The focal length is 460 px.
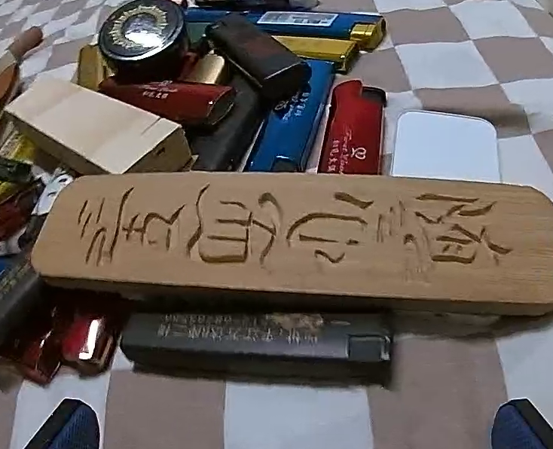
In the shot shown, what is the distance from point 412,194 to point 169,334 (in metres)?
0.082

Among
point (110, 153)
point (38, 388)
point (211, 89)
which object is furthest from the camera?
point (211, 89)

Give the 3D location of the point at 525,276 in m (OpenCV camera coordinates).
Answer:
(0.068, 0.013, 0.114)

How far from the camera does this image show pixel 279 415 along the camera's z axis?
0.376 ft

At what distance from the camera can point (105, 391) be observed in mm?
132

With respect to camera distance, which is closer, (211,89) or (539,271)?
(539,271)

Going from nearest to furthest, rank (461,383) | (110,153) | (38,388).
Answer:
1. (461,383)
2. (38,388)
3. (110,153)

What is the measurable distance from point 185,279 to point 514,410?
0.302 ft

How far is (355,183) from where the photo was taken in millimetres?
140

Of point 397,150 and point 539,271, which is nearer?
point 539,271

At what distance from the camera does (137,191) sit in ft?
0.491

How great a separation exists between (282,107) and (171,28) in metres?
0.081

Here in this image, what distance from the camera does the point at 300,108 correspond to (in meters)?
0.187

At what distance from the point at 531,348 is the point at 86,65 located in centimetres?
27.9

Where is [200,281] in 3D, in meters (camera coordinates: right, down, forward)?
(-0.021, 0.015, 0.126)

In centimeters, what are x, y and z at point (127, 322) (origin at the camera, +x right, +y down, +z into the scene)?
(-4.7, 3.0, 13.8)

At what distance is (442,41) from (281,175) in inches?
4.89

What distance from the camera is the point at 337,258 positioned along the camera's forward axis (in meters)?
0.125

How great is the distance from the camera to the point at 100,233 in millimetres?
143

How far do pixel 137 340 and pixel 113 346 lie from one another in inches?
0.76

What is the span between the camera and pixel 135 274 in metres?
0.131

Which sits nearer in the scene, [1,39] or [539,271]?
[539,271]

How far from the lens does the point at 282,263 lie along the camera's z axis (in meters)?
0.126
